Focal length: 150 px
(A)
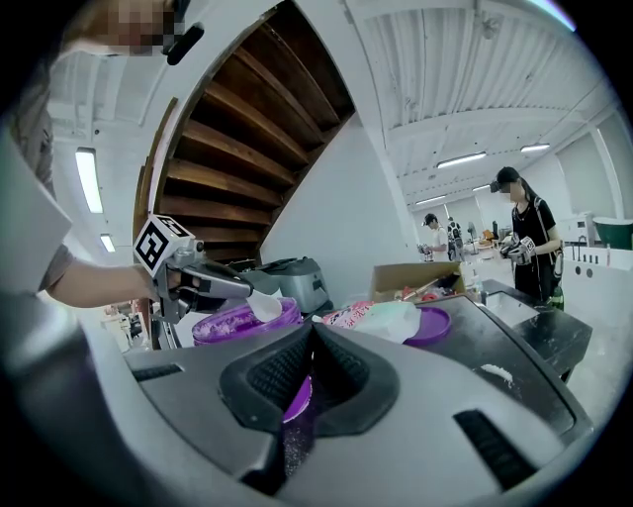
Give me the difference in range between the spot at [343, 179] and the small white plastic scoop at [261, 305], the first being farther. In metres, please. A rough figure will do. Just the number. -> 1.2
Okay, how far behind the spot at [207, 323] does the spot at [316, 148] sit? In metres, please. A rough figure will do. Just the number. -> 1.3
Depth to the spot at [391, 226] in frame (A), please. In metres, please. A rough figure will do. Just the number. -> 1.3
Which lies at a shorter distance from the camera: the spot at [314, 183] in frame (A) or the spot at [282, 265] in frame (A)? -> spot at [282, 265] in frame (A)
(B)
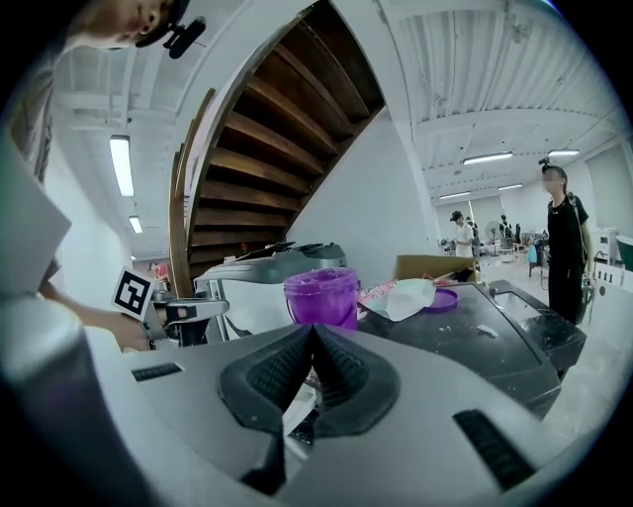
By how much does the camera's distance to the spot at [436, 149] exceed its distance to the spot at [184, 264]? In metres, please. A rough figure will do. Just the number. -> 0.9
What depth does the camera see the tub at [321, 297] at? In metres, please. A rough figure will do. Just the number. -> 0.3
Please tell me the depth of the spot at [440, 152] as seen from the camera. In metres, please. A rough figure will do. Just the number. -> 2.2
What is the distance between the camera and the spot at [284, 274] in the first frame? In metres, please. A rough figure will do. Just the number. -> 1.1
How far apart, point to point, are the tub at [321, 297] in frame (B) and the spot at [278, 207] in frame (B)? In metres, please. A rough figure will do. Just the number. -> 1.6
